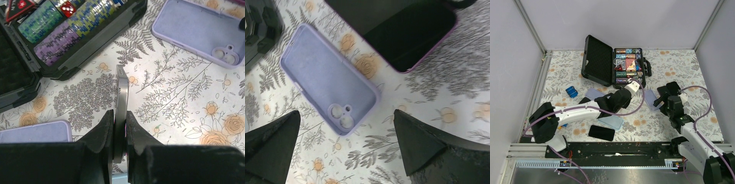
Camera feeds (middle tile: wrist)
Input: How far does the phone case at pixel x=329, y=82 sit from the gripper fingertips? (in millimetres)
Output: 78
